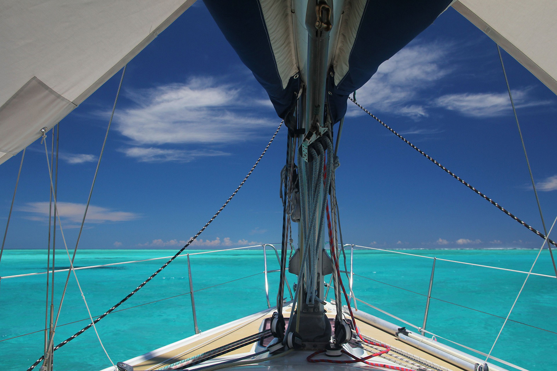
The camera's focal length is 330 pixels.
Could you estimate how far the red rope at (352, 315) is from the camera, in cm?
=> 219.9
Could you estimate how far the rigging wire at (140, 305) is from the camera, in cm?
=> 258.3
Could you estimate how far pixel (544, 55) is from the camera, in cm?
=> 187.0
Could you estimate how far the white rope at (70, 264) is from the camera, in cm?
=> 197.9
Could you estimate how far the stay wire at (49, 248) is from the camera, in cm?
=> 198.2
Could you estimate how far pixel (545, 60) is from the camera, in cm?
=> 188.4
